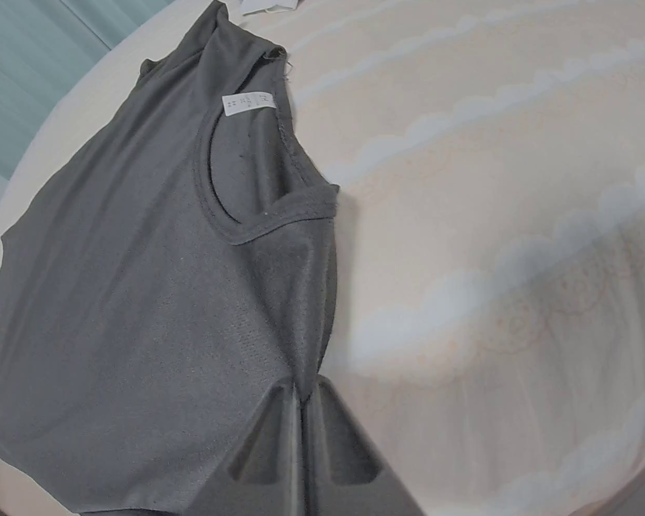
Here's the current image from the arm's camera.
From the viewpoint of this photo, point column 184, row 347 is 11.6 cm away.
The range from the camera to point column 476, row 126 is 11.4 cm.
Depth-wise, of point column 415, row 70 and point column 485, row 143, the nearer is point column 485, row 143.
The depth of point column 182, row 80 is 22.1 cm.
Looking through the camera, point column 401, row 53 is about 14.8 cm away.
The actual distance between point column 485, row 143 and point column 184, row 347 is close to 17.0 cm.
The z-distance from the camera to point column 536, row 308 is 8.3 cm.
The Euclidean distance from point column 401, row 53 to point column 182, row 80 measures 21.6 cm.
